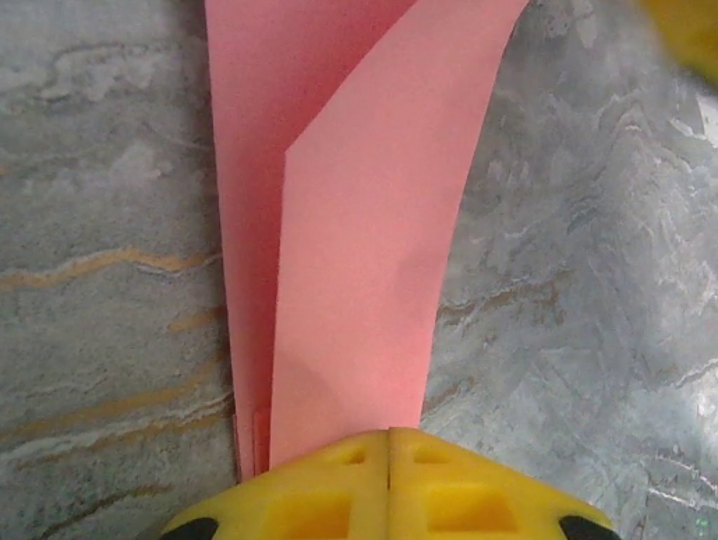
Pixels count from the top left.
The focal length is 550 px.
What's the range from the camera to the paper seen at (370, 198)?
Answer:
3.6 in.
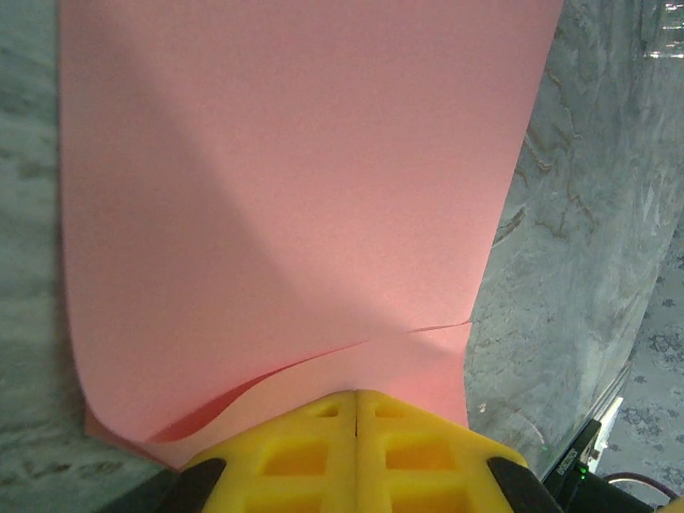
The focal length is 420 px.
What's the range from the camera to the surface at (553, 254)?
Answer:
6.7 in.
